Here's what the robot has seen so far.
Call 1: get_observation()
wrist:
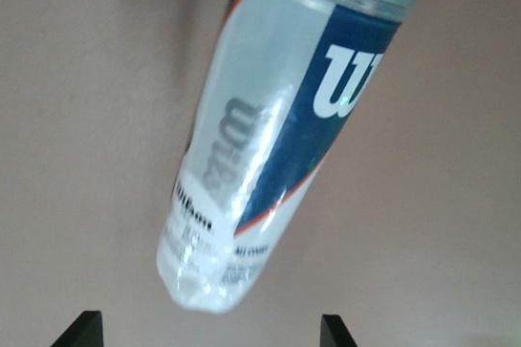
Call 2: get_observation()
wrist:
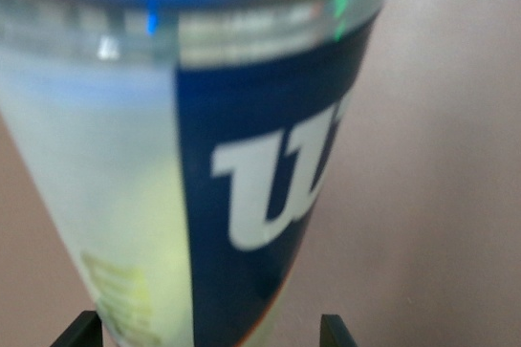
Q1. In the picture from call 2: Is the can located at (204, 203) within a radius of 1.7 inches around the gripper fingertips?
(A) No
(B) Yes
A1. (A) No

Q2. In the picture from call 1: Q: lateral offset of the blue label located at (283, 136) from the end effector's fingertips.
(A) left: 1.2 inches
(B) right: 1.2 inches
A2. (B) right: 1.2 inches

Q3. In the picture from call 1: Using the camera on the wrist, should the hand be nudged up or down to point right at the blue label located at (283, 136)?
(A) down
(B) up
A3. (B) up

